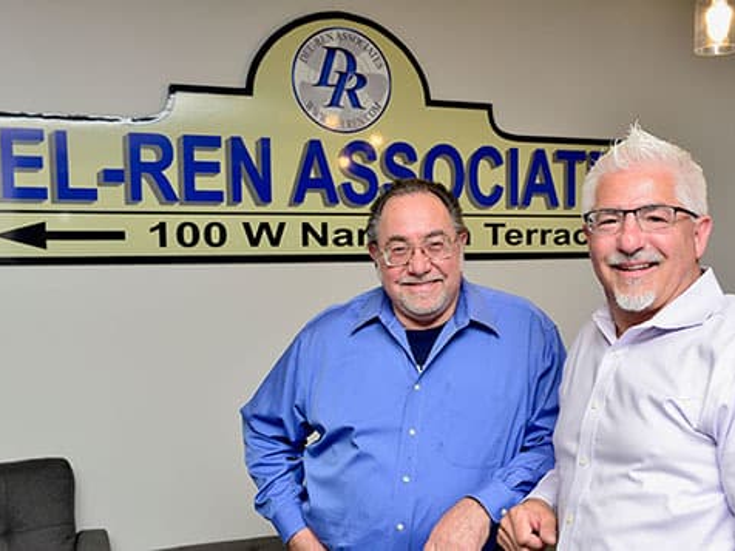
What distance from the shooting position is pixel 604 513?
1.18 m

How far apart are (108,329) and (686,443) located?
7.04ft

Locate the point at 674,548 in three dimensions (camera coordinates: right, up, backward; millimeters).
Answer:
(454, -405, -1085)

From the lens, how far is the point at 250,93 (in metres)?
2.80

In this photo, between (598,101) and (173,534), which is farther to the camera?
(598,101)

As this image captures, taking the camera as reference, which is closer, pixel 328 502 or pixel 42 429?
pixel 328 502

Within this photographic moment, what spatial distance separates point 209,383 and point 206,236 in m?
0.55

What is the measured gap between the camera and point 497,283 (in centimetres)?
318

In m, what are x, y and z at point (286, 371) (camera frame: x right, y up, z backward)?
(-0.19, -0.22, -1.73)

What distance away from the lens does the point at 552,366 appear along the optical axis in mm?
1629

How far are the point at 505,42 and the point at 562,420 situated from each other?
219cm

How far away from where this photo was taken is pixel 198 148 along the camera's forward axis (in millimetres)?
2746

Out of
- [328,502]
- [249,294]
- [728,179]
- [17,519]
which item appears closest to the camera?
[328,502]

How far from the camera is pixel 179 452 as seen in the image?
280cm

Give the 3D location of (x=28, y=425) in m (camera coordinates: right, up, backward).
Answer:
(-1.17, -0.52, -2.63)

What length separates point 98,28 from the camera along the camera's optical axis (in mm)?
2663

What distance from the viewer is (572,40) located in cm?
325

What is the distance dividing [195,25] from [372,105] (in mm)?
722

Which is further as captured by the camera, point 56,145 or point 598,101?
point 598,101

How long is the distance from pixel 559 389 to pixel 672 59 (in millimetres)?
2517

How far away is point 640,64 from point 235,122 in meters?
1.88

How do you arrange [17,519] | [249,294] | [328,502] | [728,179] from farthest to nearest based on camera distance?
[728,179] → [249,294] → [17,519] → [328,502]

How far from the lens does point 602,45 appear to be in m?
3.30
